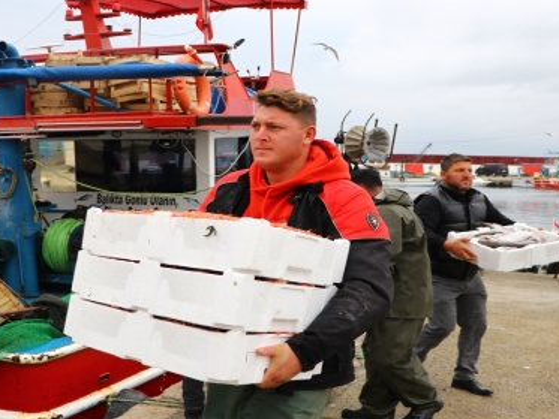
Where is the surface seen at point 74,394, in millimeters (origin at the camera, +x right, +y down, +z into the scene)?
(-1601, 1443, 5070)

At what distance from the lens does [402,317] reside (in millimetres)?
3982

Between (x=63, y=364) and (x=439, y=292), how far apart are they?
282 centimetres

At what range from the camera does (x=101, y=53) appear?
25.2 feet

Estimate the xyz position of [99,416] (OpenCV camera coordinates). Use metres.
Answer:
(-1.48, 1.71, 5.37)

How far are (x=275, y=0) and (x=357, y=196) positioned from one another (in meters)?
7.10

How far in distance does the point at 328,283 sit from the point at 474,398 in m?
3.36

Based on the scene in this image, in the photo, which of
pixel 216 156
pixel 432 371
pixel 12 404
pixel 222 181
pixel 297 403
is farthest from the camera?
pixel 216 156

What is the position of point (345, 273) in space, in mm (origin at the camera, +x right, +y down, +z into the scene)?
(224, 218, 2294)

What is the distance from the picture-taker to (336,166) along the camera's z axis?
2.44 meters

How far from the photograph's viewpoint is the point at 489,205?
506 cm

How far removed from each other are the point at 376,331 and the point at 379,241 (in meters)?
1.78

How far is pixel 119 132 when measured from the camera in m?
7.08

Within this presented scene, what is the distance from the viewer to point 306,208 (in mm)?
2384

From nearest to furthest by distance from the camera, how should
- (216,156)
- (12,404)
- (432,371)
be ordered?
(12,404)
(432,371)
(216,156)

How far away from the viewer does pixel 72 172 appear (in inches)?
291

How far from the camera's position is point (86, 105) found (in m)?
6.72

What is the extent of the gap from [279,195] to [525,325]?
20.1ft

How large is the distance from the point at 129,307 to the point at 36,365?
2912 millimetres

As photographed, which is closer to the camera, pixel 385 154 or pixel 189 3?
pixel 385 154

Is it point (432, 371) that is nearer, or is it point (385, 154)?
point (385, 154)

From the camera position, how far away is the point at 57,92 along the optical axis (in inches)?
260

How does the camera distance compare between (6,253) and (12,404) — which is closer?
(12,404)
